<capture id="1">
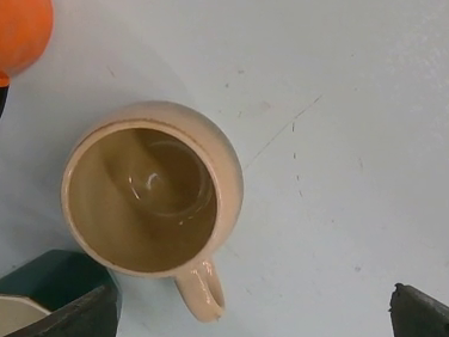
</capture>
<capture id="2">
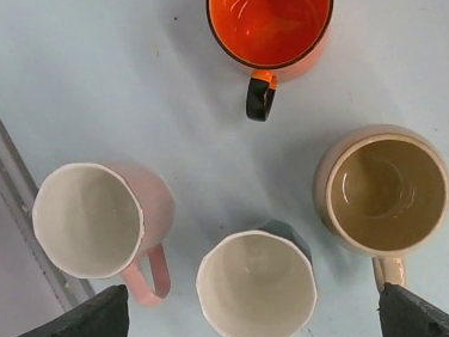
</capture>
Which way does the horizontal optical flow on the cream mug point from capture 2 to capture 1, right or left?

Left.

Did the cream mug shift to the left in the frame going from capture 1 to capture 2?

No.

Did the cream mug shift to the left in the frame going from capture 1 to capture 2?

No.

